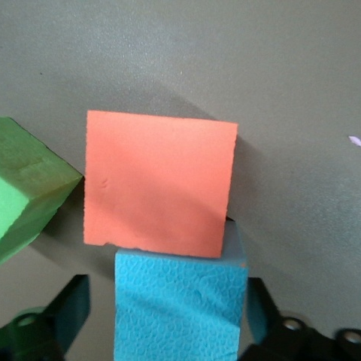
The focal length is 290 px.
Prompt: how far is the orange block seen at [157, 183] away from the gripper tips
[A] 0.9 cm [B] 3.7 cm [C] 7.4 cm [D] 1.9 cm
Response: [C] 7.4 cm

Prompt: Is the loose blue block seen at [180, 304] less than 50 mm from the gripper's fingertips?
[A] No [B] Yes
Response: [B] Yes

